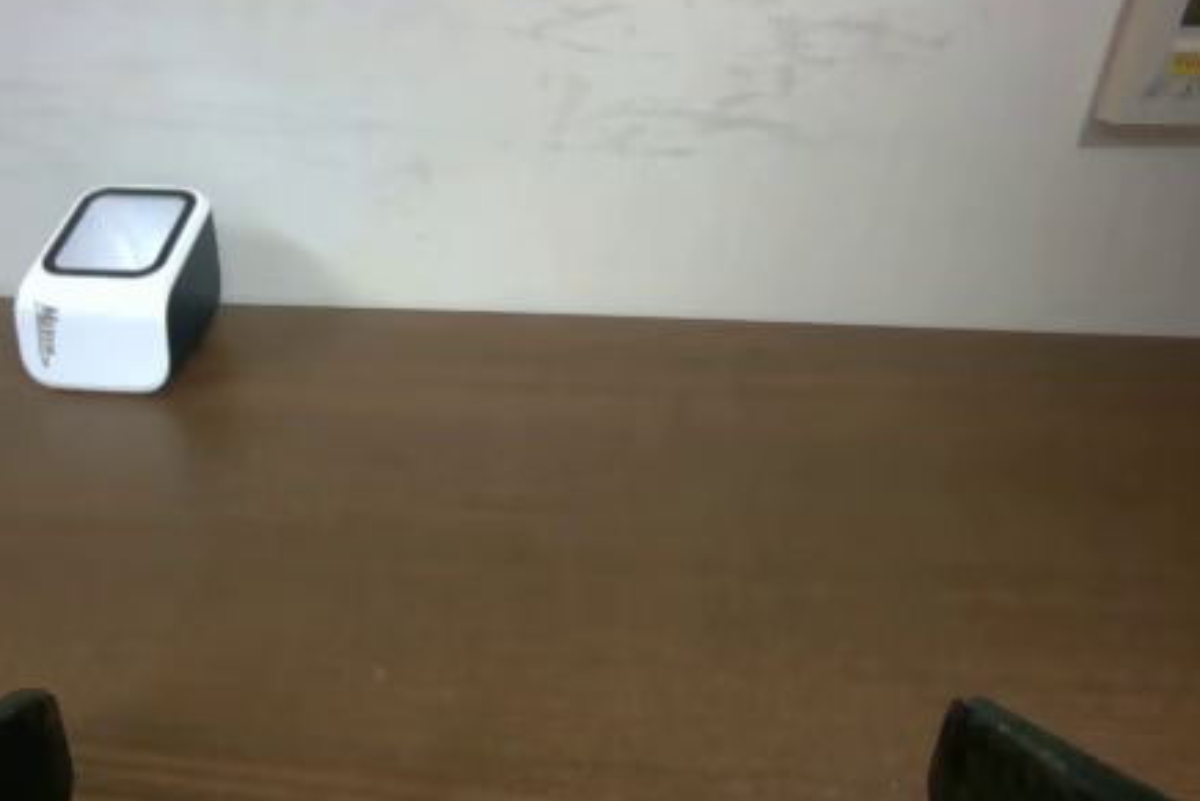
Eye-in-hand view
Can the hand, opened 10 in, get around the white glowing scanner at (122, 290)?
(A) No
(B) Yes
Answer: B
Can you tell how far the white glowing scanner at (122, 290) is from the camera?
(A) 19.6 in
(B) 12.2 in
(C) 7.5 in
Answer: A
